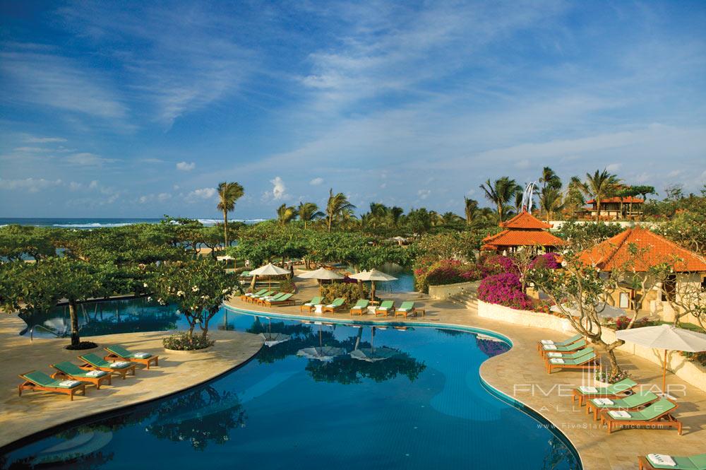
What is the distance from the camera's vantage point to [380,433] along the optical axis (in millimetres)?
10398

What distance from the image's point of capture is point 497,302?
2045 centimetres

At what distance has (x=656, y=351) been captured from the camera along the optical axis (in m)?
13.9

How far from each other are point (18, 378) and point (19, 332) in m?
6.72

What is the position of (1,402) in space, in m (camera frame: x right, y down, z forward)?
(-8.38, 3.99, 11.03)

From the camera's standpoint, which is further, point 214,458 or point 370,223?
point 370,223

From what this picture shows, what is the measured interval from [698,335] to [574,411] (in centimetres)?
352

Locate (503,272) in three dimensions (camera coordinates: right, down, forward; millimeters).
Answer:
(8380, 2090, 25828)

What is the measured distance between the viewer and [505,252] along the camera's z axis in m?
32.7

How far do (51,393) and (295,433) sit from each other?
6.60 meters

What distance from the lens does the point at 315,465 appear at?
9016 millimetres

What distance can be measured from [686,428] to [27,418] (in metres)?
14.1

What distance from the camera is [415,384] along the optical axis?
1351 cm

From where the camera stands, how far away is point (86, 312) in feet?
76.6

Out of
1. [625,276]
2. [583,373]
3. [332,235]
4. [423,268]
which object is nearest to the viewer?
[583,373]

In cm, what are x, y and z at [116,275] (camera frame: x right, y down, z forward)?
(-1137, 197, 2220)

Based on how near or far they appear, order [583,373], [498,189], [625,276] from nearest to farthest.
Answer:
[583,373] → [625,276] → [498,189]

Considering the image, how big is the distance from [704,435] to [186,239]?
41247 millimetres

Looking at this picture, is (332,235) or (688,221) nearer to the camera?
(688,221)

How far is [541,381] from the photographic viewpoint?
12.6 metres

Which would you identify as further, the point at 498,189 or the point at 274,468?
the point at 498,189

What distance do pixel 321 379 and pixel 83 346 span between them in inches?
332

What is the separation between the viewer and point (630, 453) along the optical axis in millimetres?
8617
